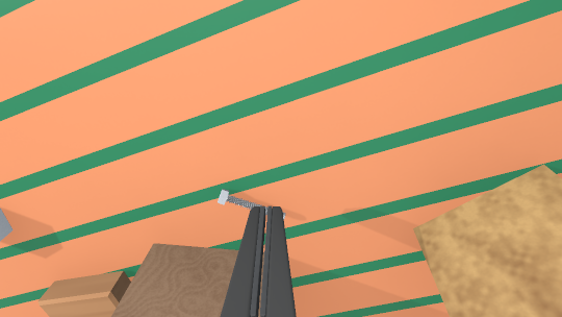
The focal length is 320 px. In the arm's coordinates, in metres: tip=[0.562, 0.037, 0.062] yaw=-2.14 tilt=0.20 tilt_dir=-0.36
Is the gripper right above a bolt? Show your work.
Bolt: at (238, 201)
Spot straight below the gripper: (271, 184)
Gap right in the picture: about -0.011 m
Gap up in the picture: about -0.006 m
Picture right, in the arm's axes = (cos(yaw), sin(yaw)) = (cos(-2.14), sin(-2.14)) = (-0.539, -0.842)
Picture up, in the arm's axes = (-sin(yaw), cos(yaw)) = (0.842, -0.539)
Move = gap right * picture right + gap up * picture up = -0.011 * (-0.539, -0.842) + (-0.006) * (0.842, -0.539) = (0.001, 0.012) m
New position = tip + move = (0.562, 0.037) + (0.001, 0.012) = (0.563, 0.049) m
Length of the move = sqrt(0.001^2 + 0.012^2) = 0.012 m
Lined up (within 0.02 m)? 0.012 < 0.02, so yes
